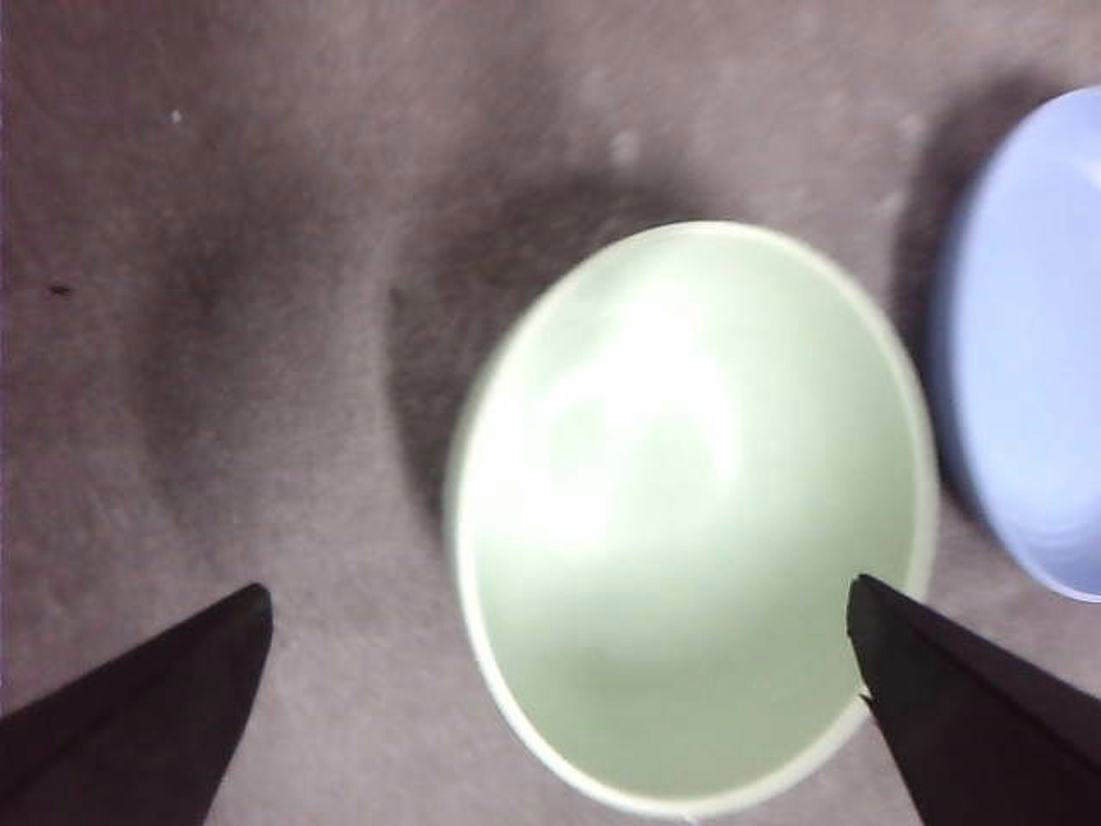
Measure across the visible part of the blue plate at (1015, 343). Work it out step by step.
Physical size ≈ 15.3 cm
Edges: (1015, 129), (1015, 556)
Size in pixels = 556 - 129 = 427 px
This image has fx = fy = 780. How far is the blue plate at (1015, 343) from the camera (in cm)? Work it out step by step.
Depth = focal length · physical size / size in pixels = 780 · 15.3 / 427 = 27.9 cm
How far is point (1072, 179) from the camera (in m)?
0.322
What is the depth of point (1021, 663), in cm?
9.1
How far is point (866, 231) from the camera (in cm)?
27.8
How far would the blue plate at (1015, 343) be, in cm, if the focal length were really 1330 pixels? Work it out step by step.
Depth = focal length · physical size / size in pixels = 1330 · 15.3 / 427 = 47.7 cm
